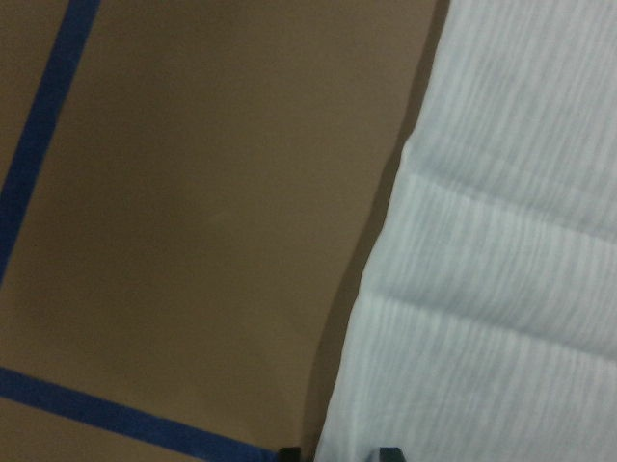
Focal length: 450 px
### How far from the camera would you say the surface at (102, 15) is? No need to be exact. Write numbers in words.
Six inches

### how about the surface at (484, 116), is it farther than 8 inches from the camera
Nope

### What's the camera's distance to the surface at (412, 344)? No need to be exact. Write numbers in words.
Six inches

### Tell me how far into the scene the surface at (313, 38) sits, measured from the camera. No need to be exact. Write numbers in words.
Six inches

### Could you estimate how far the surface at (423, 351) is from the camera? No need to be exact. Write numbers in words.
Six inches

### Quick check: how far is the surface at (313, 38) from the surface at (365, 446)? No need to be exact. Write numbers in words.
Six inches

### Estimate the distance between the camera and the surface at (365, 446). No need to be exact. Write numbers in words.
Six inches

